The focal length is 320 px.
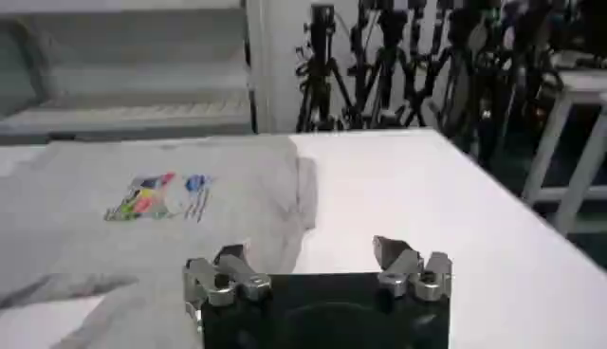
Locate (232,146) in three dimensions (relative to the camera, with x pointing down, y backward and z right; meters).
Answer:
(-0.074, -0.684, -0.162)

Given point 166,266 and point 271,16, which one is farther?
point 271,16

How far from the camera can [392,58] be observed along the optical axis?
1183 millimetres

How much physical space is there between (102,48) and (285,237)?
4.500 feet

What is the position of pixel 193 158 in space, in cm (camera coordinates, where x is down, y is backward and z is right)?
(-4.4, -63.6, -23.2)

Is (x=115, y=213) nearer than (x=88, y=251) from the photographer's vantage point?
No

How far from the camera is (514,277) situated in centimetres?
35.4

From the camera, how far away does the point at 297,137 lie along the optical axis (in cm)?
72.6

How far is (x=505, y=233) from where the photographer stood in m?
0.421

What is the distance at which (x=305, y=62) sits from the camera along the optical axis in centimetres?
143.4

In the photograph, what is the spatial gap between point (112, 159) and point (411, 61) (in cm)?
112.4

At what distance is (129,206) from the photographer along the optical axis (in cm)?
48.7

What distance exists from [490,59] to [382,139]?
722mm

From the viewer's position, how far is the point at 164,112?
1.135m

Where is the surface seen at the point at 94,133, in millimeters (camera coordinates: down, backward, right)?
(-220, -1453, -994)

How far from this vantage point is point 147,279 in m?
0.353

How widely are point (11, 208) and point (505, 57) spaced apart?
1.454 m

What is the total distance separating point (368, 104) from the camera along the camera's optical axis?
126.4cm

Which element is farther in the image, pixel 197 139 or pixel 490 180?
pixel 197 139

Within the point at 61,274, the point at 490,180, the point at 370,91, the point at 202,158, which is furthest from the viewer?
the point at 370,91

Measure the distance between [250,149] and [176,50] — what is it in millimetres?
926

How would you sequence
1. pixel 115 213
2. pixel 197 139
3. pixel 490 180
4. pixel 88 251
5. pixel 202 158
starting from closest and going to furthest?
pixel 88 251
pixel 115 213
pixel 490 180
pixel 202 158
pixel 197 139

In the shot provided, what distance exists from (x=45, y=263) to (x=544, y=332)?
552 millimetres
